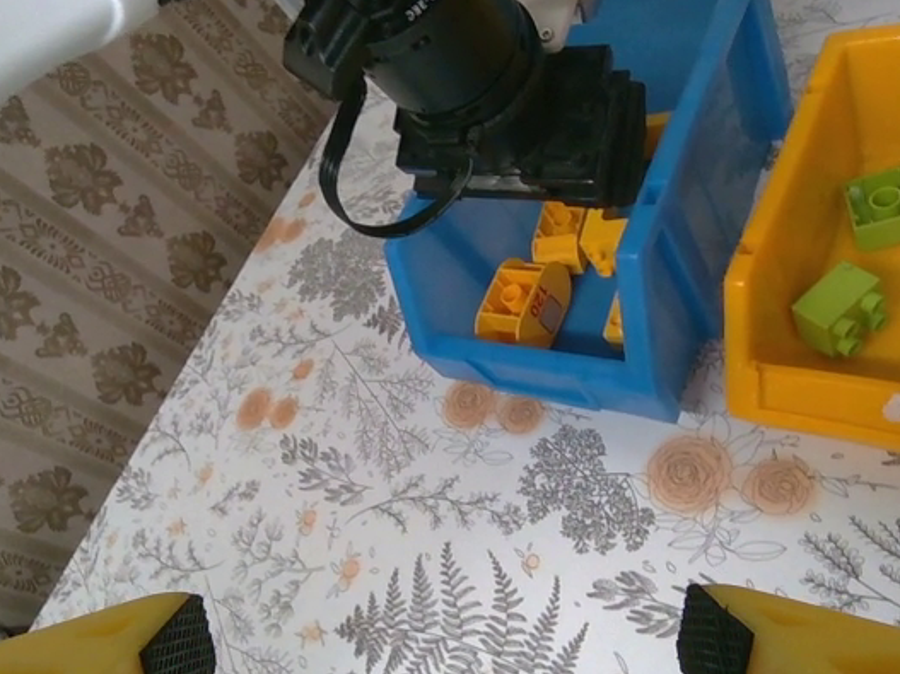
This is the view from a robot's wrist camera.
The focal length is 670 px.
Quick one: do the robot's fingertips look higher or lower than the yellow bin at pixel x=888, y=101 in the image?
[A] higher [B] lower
[B]
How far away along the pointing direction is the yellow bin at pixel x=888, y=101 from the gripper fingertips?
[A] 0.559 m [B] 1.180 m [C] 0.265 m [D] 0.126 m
[C]
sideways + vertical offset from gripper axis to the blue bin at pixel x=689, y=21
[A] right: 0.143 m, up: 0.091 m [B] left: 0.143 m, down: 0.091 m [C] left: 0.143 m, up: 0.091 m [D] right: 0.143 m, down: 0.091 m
[A]
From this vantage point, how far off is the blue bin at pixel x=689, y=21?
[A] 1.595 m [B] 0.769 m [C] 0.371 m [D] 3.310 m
[C]
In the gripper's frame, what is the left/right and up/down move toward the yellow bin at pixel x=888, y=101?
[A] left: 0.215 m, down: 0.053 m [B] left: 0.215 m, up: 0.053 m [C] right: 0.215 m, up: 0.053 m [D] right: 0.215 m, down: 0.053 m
[C]
